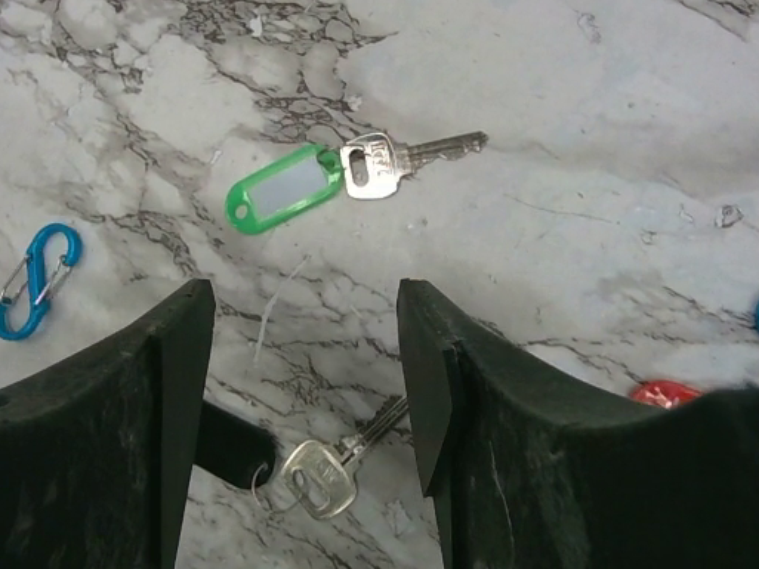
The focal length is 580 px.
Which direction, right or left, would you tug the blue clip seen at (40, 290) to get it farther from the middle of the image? left
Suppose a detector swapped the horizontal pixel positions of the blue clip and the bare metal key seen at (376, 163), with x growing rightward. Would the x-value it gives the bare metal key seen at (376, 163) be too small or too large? too small
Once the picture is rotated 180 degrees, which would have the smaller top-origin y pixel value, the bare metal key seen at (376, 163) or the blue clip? the blue clip
